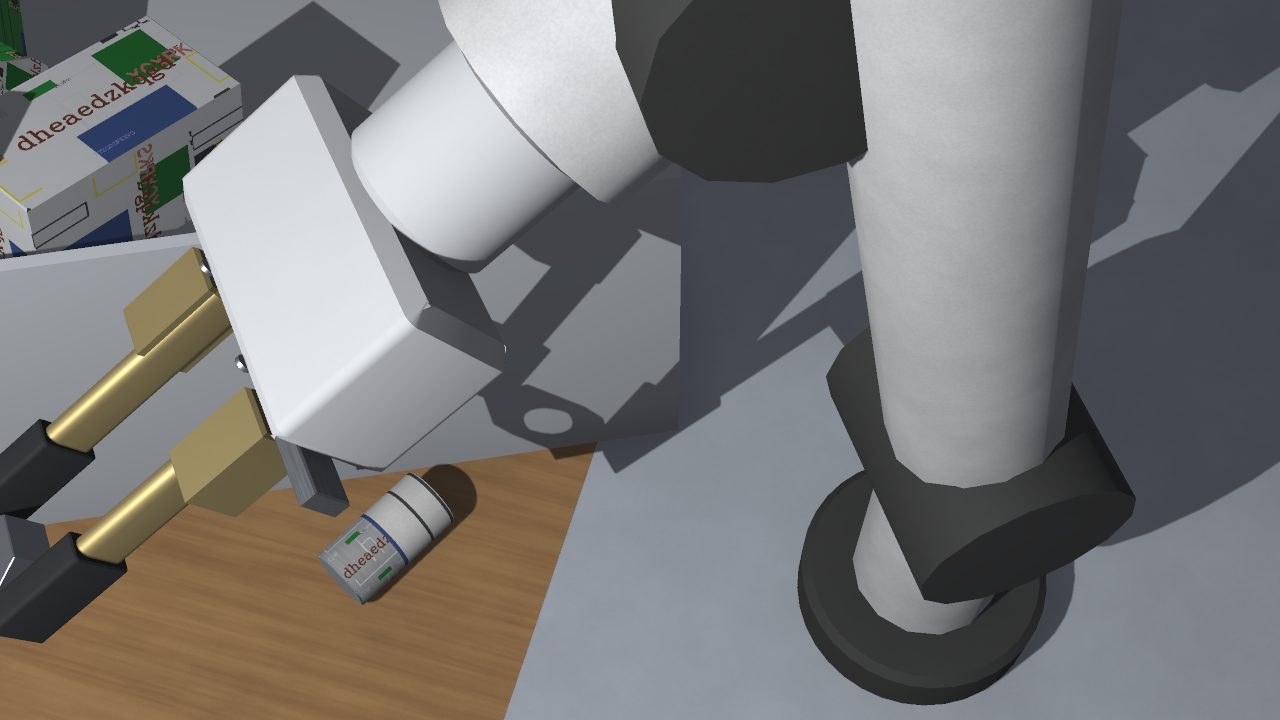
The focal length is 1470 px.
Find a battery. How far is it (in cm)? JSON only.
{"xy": [386, 538], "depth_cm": 70.7}
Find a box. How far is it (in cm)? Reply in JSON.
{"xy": [109, 142], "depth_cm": 67.6}
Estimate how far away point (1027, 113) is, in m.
0.33
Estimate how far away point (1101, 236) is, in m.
0.82
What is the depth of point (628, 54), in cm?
31.9
